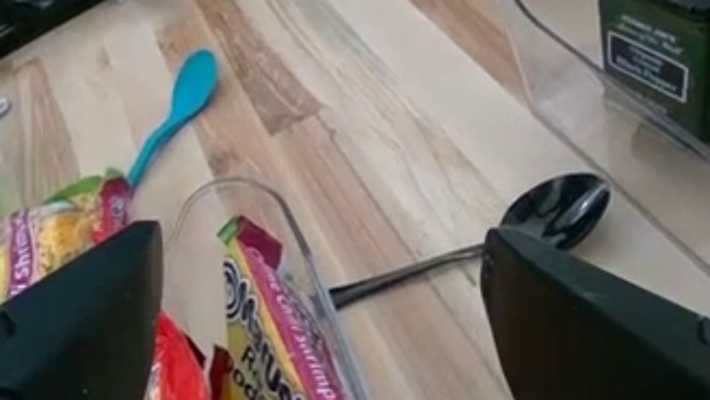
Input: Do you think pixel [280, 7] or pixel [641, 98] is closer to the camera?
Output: Pixel [641, 98].
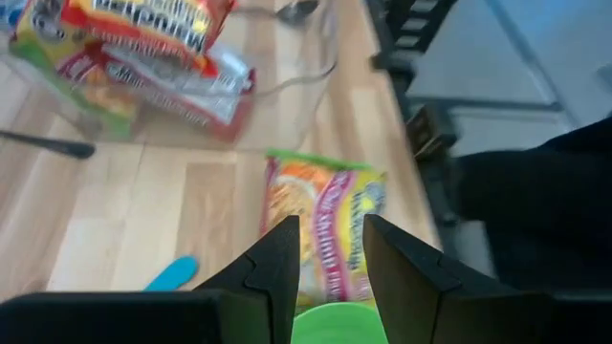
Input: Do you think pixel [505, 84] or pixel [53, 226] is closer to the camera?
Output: Pixel [53, 226].
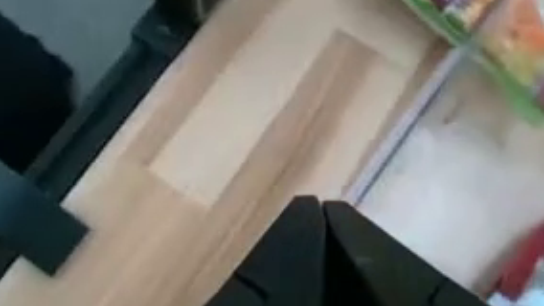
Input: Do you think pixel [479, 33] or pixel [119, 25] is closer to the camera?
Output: Pixel [479, 33].
